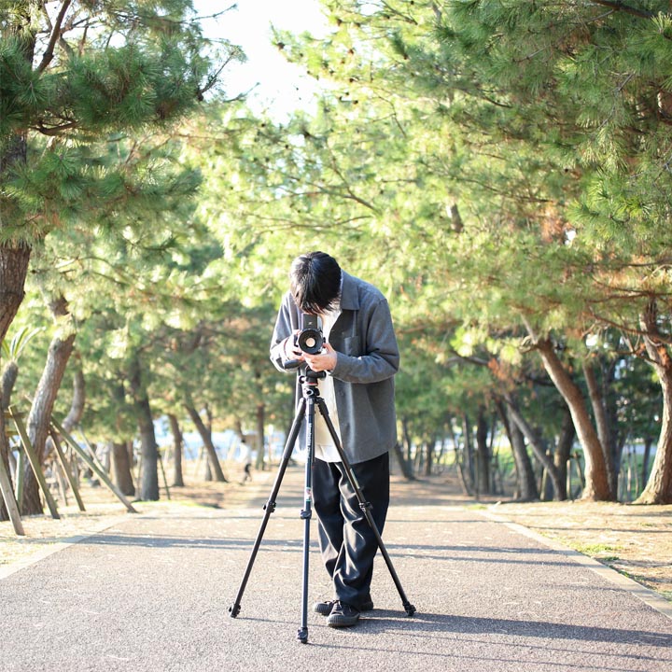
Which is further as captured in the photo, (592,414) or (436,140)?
(592,414)

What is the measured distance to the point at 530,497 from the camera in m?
19.5

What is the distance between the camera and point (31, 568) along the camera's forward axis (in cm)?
501

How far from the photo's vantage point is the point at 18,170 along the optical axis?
5562 millimetres

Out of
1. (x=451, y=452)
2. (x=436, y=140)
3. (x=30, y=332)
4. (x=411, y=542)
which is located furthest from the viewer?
(x=451, y=452)

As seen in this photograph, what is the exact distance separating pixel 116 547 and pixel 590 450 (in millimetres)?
8048

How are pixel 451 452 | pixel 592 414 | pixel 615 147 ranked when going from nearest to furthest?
pixel 615 147 < pixel 592 414 < pixel 451 452

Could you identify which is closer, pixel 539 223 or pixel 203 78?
pixel 203 78

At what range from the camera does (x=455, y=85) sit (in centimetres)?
686

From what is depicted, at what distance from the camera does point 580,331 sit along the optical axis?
30.2ft

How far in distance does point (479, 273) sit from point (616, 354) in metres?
4.51

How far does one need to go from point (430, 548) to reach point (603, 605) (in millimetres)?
2126

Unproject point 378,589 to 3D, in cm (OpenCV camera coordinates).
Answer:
(23, 135, 446)

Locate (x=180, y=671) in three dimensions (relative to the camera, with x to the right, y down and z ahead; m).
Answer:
(-0.55, 1.20, 3.00)

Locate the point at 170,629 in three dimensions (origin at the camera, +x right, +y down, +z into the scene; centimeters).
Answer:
(-70, 124, 355)

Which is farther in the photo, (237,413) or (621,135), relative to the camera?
(237,413)

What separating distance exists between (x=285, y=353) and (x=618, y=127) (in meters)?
2.62

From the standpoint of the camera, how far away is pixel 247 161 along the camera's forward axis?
10.4 metres

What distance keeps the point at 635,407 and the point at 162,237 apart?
1563 cm

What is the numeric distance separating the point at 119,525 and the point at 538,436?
46.4ft

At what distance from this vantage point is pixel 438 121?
7.15 meters

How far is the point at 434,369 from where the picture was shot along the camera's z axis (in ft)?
63.6

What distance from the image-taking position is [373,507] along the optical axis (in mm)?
3955
